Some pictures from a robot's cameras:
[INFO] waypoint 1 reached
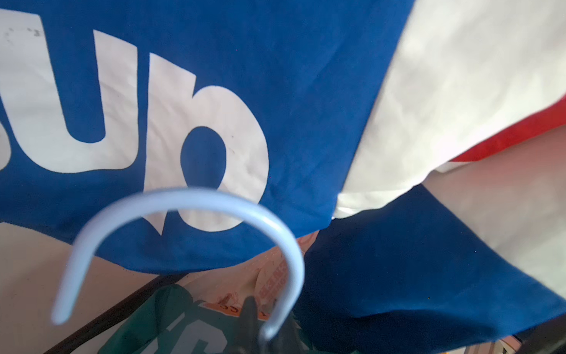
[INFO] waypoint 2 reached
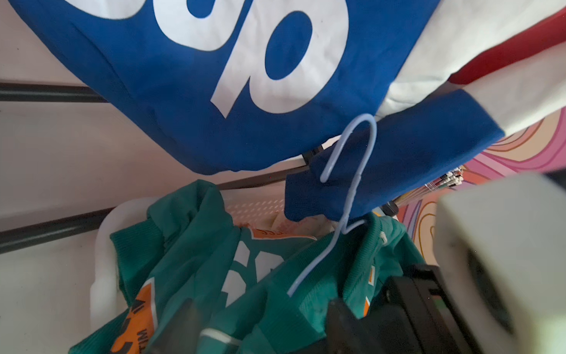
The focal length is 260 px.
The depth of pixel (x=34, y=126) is 27.8 centimetres.
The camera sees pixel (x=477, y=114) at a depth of 16.8 centimetres.
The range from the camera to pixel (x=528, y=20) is 13.4 centimetres.
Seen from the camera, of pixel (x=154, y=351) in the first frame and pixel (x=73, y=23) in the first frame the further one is pixel (x=154, y=351) in the first frame.
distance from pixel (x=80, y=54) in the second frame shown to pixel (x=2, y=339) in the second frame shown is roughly 24.4 centimetres
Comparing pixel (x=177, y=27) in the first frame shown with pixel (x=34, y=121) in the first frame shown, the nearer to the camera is pixel (x=177, y=27) in the first frame shown.
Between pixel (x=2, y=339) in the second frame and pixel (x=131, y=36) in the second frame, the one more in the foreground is pixel (x=131, y=36) in the second frame.
